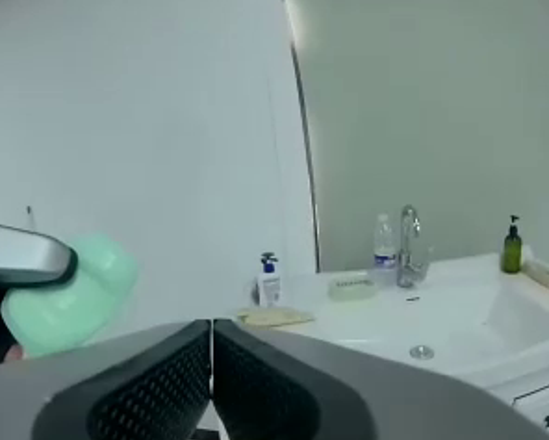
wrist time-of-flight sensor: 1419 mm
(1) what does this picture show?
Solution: it shows a gripper in front of a white sink with a chrome tap and a few bottles around it.
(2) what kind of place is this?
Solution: it looks like a bathroom or washroom with a white sink.
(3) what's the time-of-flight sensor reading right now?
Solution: 1419 mm
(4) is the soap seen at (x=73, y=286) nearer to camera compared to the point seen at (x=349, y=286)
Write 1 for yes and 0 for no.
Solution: 1
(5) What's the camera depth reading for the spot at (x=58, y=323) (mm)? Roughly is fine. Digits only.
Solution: 118
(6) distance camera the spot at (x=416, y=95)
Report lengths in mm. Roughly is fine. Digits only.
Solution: 1022
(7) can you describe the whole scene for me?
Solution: a gripper's dark, textured fingers point towards a white sink with a chrome tap, with a mirror or pale greenish panel behind it. around the sink there are a white pump bottle with a dark blue top, a clear plastic bottle, a pale green soap-like block and a green pump bottle. on the left, something smooth and mint green shows next to a silver and black part.
